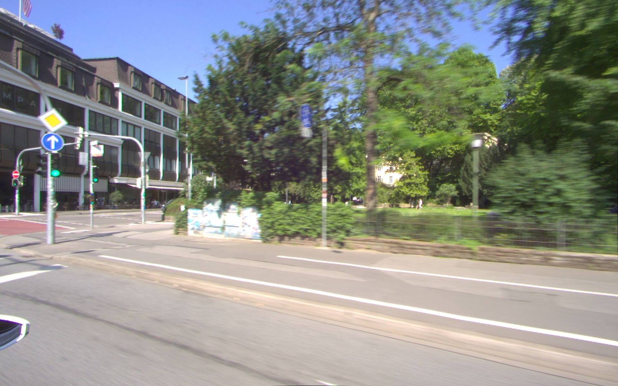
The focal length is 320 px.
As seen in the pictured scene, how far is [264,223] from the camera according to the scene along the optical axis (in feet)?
35.0

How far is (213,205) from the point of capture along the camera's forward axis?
12019 mm

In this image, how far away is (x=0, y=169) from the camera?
26.4m

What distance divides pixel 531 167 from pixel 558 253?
189 cm

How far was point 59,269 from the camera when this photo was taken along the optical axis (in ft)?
23.1

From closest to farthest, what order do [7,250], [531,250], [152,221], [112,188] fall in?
[531,250] < [7,250] < [152,221] < [112,188]

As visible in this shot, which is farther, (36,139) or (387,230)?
(36,139)

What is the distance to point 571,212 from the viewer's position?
690cm

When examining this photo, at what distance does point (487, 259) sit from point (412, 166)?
176 feet

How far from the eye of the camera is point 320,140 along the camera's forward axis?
974 cm

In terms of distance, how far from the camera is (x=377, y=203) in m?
9.84

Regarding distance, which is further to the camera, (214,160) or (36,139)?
(36,139)

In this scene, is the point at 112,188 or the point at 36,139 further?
the point at 112,188

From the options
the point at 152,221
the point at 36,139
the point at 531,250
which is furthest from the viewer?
the point at 36,139

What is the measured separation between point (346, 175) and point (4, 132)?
3072cm

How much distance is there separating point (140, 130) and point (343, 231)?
138 feet

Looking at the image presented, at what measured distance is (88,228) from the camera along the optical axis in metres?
16.0

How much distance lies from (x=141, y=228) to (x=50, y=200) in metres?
25.1

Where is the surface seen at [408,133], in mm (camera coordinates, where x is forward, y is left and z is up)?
(7634, -2386, 1523)

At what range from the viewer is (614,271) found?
624cm

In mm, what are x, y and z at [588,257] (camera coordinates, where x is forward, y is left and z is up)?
(6449, -5699, -1147)

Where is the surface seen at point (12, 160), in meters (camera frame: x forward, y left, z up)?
(26.85, 25.24, 3.16)

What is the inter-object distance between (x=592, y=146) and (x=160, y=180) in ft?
151
